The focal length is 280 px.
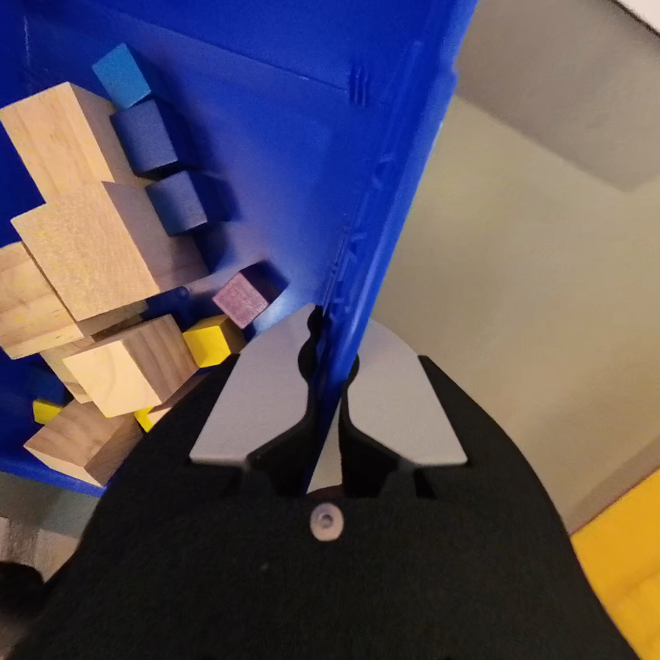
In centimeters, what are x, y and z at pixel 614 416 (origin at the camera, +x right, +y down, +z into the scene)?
(23.0, 7.0, 22.3)

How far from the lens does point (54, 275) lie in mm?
129

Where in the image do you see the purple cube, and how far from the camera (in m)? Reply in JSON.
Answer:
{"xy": [241, 300], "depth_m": 0.154}

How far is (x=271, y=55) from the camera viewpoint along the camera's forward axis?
0.132 m

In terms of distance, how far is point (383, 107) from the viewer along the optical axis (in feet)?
0.439

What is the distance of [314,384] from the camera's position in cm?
10.8

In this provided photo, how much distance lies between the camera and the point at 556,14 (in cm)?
13.8

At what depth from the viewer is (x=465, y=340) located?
204 mm

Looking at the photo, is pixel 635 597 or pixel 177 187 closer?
pixel 177 187

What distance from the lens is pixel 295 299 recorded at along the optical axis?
0.582 feet

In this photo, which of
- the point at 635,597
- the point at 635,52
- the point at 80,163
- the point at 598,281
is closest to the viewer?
the point at 80,163

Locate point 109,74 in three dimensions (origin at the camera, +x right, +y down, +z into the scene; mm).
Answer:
(-98, -114, 123)

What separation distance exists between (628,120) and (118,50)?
25.8 centimetres

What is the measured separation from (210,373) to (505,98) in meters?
0.203

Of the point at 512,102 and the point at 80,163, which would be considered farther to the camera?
the point at 512,102

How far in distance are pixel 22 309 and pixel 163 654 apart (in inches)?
6.91

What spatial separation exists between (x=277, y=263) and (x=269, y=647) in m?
0.159

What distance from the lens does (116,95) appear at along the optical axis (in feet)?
0.414
